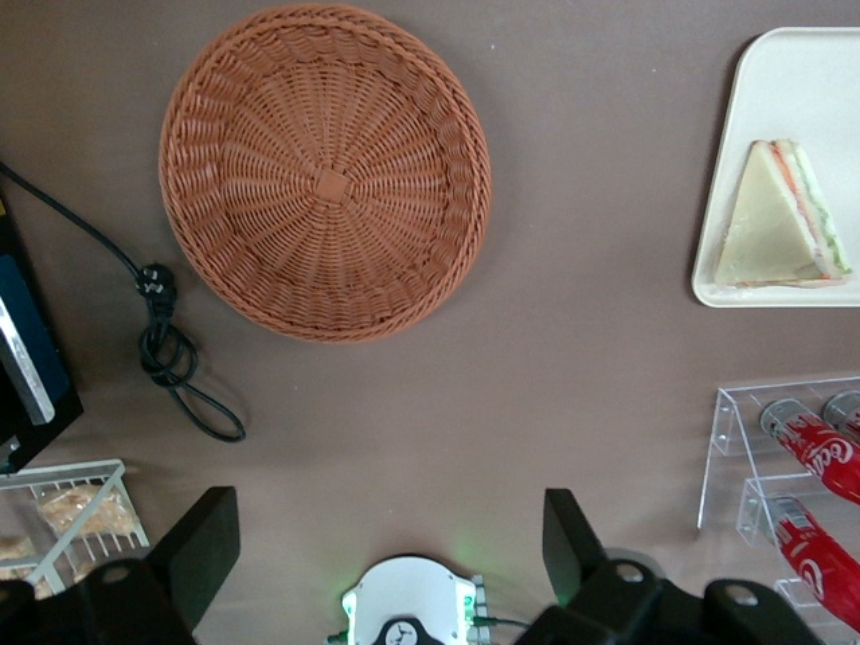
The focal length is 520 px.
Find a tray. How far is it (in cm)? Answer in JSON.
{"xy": [796, 90], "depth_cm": 48.5}
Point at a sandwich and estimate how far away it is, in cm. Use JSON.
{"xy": [781, 238], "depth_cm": 47.2}
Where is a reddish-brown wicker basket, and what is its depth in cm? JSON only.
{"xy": [324, 168], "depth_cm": 49.1}
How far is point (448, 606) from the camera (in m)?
0.663
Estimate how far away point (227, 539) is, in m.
0.143
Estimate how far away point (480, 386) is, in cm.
60.9
